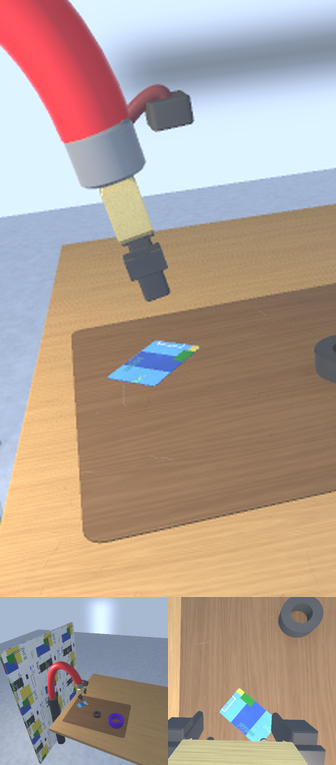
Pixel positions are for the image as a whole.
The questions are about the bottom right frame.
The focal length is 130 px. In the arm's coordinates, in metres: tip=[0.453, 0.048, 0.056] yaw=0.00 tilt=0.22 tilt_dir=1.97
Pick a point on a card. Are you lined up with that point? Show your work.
Card: at (247, 716)
Where the gripper would land: (241, 710)
Gap right in the picture ≈ 0.011 m
Gap up in the picture ≈ -0.009 m
Picture right, in the arm's axes = (cos(yaw), sin(yaw)) = (cos(0.00), sin(0.00)) = (1.000, 0.000)
Picture up, in the arm's axes = (-sin(yaw), cos(yaw)) = (0.000, 1.000)
Move = gap right × picture right + gap up × picture up = 0.011 × (1.000, 0.000) + (-0.009) × (0.000, 1.000) = (0.011, -0.009) m
Goal = tip + move = (0.453, 0.048) + (0.011, -0.009) = (0.464, 0.039) m
Distance to move = √(0.011² + (-0.009)²) = 0.014 m
Lined up (within 0.02 m)? 0.014 < 0.02, so yes
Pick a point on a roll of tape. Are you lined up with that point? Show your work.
Roll of tape: at (304, 607)
Where the gripper would land: (241, 710)
Gap right in the picture ≈ 0.100 m
Gap up in the picture ≈ 0.169 m
Picture right, in the arm's axes = (cos(yaw), sin(yaw)) = (cos(0.00), sin(0.00)) = (1.000, 0.000)
Picture up, in the arm's axes = (-sin(yaw), cos(yaw)) = (0.000, 1.000)
Move = gap right × picture right + gap up × picture up = 0.100 × (1.000, 0.000) + 0.169 × (0.000, 1.000) = (0.100, 0.169) m
Goal = tip + move = (0.453, 0.048) + (0.100, 0.169) = (0.553, 0.217) m
Distance to move = √(0.100² + 0.169²) = 0.196 m
Lined up (within 0.02 m)? 0.196 ≥ 0.02, so no
